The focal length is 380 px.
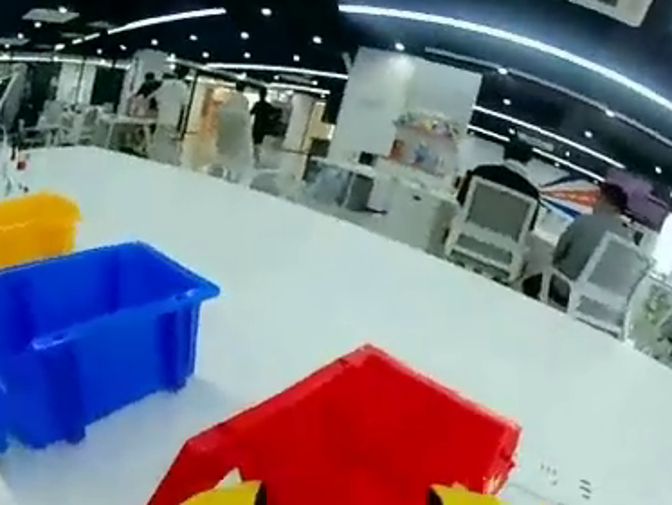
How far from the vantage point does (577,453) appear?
0.911ft

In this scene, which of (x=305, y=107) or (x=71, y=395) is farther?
(x=305, y=107)

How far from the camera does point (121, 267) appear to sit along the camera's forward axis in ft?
0.933

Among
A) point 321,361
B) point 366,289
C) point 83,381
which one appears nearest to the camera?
point 83,381

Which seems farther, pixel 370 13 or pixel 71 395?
pixel 370 13

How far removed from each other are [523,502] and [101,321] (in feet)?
1.025

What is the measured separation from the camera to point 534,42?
9.691ft

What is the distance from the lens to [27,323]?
8.48 inches

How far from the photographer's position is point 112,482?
0.160m

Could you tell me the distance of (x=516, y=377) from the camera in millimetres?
399

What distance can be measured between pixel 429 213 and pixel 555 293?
50.42 inches

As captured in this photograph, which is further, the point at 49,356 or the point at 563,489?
the point at 563,489

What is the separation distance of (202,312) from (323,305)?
0.489 feet

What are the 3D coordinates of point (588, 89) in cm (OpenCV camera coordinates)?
(289.5, -205.9, 346.7)

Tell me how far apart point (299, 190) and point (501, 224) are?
2682 mm

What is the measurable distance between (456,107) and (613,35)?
1.840 m

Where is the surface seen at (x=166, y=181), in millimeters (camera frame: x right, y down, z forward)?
(-459, -207, 957)

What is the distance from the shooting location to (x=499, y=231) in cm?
231.3

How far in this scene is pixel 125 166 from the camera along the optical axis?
1.078 meters

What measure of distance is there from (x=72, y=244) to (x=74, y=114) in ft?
19.554

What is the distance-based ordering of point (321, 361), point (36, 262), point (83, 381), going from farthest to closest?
point (321, 361)
point (36, 262)
point (83, 381)

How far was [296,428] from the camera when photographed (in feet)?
0.559

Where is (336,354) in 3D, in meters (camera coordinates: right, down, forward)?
(0.000, 0.098, 0.360)
